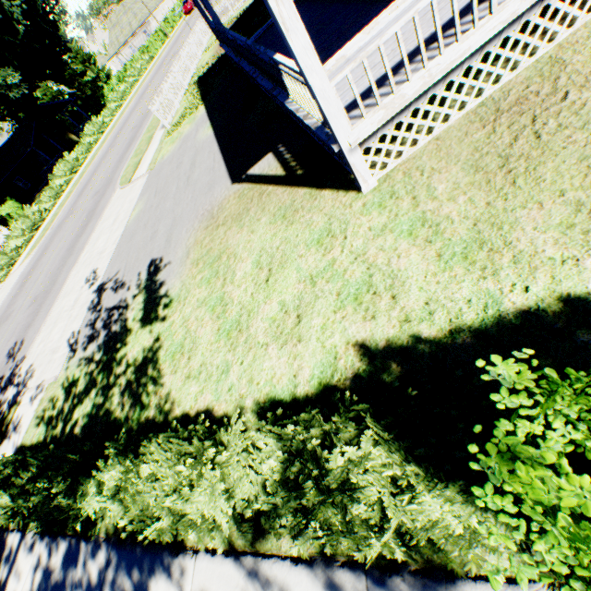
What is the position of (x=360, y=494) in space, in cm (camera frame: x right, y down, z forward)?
(52, 158, 234)

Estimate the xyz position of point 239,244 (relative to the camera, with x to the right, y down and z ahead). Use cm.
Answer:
(-128, -117, 677)

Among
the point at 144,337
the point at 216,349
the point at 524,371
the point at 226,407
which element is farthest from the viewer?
the point at 144,337

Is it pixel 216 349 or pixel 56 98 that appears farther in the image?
pixel 56 98

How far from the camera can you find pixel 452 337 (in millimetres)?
3381

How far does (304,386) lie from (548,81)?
5715 mm

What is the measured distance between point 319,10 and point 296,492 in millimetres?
12064

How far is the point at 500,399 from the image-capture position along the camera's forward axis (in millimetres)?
1530

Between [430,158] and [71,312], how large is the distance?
11.9m

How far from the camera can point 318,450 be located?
2854mm

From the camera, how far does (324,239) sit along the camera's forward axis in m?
5.32

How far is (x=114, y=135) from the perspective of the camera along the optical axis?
27703mm

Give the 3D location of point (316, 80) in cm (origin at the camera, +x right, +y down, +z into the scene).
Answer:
(28, -285, 392)

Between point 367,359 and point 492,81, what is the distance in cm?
516

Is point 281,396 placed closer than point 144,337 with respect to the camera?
Yes

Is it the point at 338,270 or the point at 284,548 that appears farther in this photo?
the point at 338,270

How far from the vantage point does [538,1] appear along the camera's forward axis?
13.7 ft

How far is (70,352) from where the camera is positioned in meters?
8.96

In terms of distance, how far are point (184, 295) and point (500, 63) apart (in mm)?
7248

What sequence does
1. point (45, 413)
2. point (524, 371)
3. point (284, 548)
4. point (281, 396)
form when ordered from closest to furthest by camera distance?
point (524, 371) < point (284, 548) < point (281, 396) < point (45, 413)

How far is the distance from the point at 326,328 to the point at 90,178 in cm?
2653

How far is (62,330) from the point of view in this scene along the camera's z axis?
1009 centimetres

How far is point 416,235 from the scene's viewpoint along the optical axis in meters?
4.31
